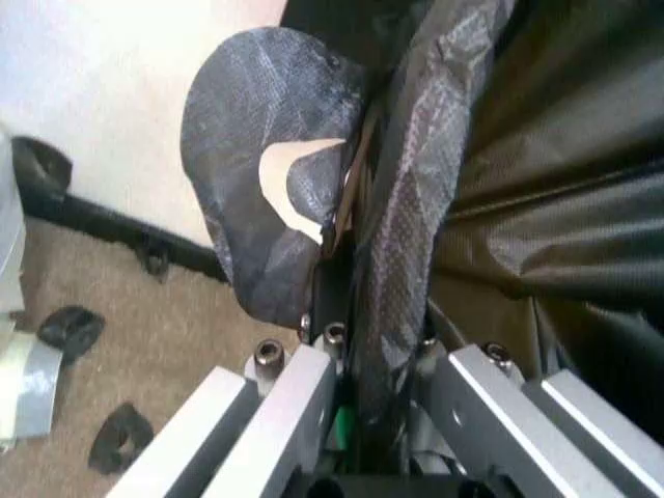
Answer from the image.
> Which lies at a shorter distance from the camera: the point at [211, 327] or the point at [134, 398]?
point at [134, 398]
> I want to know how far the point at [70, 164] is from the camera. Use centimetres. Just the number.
44.1
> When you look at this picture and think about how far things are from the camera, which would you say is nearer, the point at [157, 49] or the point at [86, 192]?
point at [157, 49]
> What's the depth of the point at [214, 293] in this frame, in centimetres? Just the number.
56.1
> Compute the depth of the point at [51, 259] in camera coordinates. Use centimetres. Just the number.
46.9
